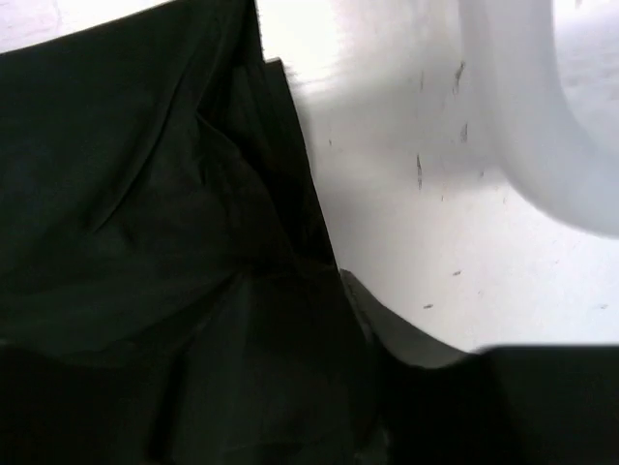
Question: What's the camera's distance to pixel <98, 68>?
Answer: 14.5 centimeters or so.

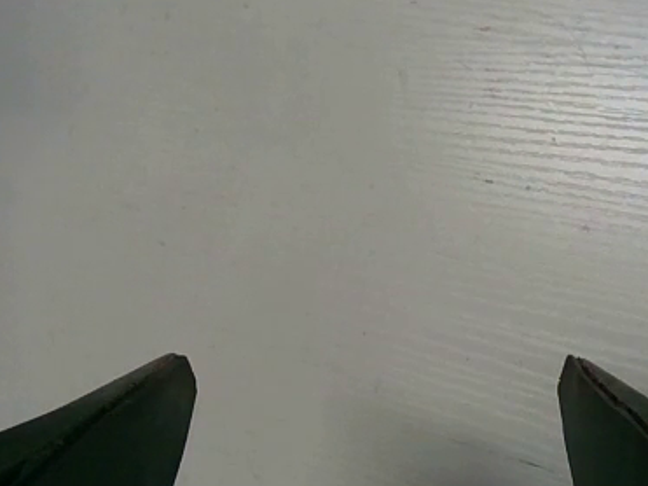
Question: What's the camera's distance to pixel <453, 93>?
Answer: 24.0 centimeters or so.

